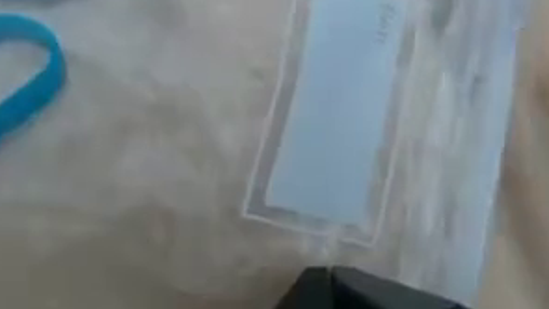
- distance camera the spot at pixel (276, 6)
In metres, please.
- 0.109 metres
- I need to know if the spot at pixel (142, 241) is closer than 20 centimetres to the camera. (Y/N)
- Y
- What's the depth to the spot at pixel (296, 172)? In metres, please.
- 0.108 metres
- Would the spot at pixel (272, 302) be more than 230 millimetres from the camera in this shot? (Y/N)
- N
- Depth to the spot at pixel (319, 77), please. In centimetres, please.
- 11.0 centimetres
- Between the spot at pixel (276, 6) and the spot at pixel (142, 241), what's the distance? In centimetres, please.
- 4.7 centimetres
